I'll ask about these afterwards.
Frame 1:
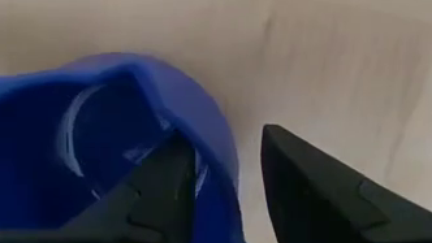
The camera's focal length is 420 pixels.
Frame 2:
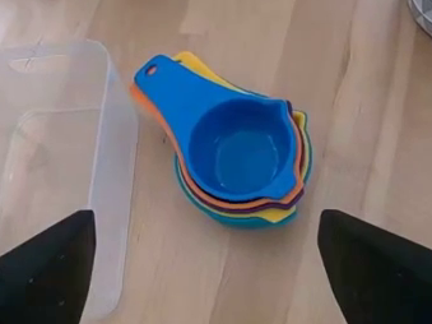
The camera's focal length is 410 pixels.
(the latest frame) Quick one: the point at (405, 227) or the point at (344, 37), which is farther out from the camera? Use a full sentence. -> Between the point at (344, 37) and the point at (405, 227), the one lying at greater depth is the point at (344, 37).
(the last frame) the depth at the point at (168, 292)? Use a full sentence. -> The point at (168, 292) is at a depth of 11.4 in.
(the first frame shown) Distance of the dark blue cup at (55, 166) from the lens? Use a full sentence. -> The picture puts the dark blue cup at (55, 166) at a depth of 5.0 in.
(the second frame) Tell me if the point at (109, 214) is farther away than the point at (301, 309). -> Yes
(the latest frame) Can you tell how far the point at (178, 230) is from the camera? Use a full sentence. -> The point at (178, 230) appears at a camera distance of 12.1 in.
